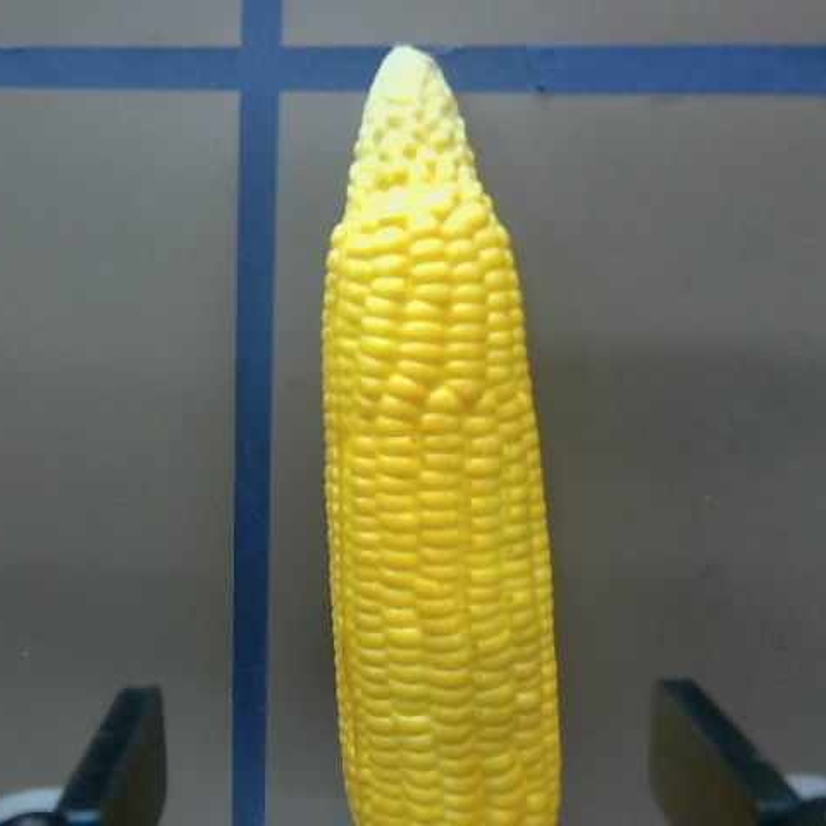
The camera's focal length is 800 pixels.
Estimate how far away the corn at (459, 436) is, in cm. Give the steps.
Actual size: about 4.3 cm
Edge pixels: (327, 444), (535, 432)
Apparent size = sqrt((535 - 327)^2 + (444 - 432)^2) = 208 px
Depth = focal length * actual size / apparent size = 800 * 4.3 / 208 = 16.5 cm
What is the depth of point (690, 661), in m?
0.20
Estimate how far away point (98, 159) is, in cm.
20.0
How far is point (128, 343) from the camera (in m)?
0.21
